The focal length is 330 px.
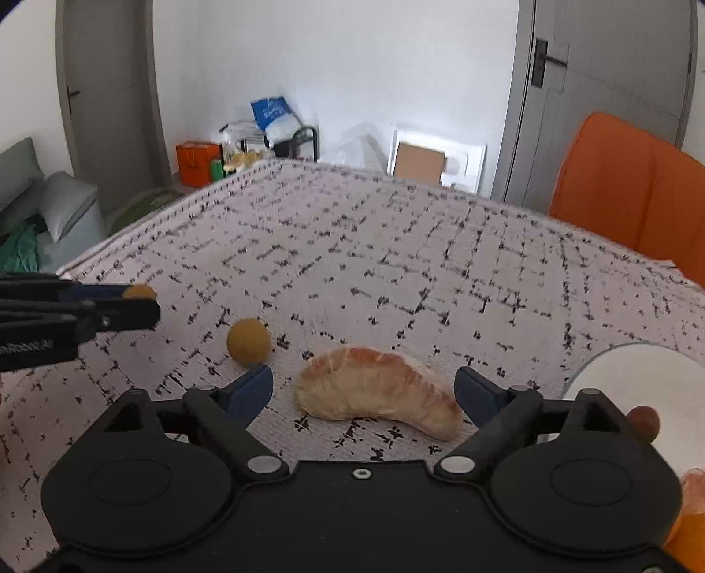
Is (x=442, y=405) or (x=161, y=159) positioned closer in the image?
(x=442, y=405)

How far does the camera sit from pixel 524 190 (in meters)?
1.36

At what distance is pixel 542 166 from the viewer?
1255 mm

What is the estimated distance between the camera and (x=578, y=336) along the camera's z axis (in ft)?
0.65

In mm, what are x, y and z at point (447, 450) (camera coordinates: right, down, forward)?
(42, 78, 144)

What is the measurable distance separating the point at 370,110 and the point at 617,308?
1596 millimetres

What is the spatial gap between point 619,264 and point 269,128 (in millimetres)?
1706

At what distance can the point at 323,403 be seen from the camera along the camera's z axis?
154mm

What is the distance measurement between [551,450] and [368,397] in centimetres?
10.5

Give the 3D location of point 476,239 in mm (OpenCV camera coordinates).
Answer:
(106, -47, 290)

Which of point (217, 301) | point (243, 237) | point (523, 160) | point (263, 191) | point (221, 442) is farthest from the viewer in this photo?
point (523, 160)

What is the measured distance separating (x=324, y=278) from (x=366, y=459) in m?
0.13

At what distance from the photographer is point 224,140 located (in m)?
1.73

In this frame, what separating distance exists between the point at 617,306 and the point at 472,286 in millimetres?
139

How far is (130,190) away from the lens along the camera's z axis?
6.518ft

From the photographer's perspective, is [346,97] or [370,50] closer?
[370,50]

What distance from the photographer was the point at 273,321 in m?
0.20

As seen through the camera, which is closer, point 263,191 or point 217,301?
point 217,301

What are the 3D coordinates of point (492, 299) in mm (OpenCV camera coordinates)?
(95, 6, 226)

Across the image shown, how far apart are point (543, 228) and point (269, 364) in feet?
1.02

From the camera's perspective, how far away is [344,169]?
42.9 cm

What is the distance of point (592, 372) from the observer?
135mm

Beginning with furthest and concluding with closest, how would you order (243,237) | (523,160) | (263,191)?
(523,160) > (263,191) > (243,237)
